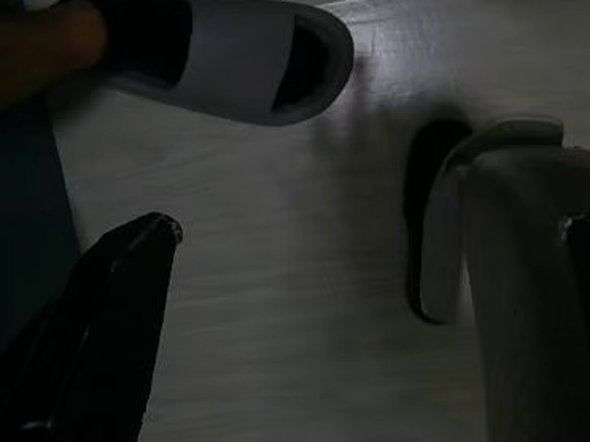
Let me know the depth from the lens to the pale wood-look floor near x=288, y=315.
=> Roughly 629 mm from the viewpoint.
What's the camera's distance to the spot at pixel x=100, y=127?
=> It's 586 mm away.
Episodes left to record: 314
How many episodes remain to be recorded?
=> 314 episodes
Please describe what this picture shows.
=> The picture shows a dim, downward view of a pale wood-look floor, with a foot in a black sock and a grey slide sandal at the top, another piece of footwear and a greyish form at the right, and dark gripper parts at the edges.
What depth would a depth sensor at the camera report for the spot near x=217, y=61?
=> The camera is 531 mm from the spot near x=217, y=61.
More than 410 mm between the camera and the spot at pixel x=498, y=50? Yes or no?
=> yes
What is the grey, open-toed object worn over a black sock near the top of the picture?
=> A slide sandal
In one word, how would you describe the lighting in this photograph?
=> Dim
